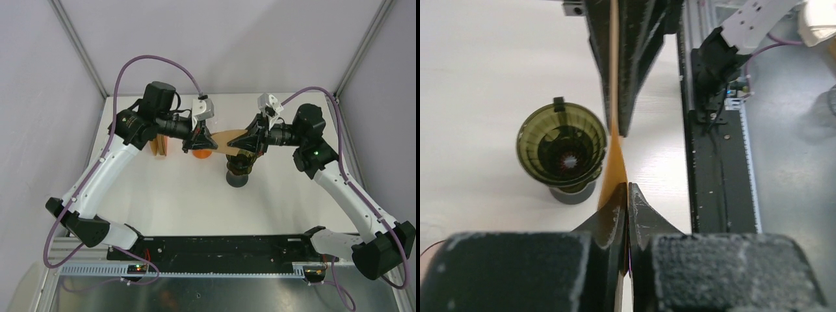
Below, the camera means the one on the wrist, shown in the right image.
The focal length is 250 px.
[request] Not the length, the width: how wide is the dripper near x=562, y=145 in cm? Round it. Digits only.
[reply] 11
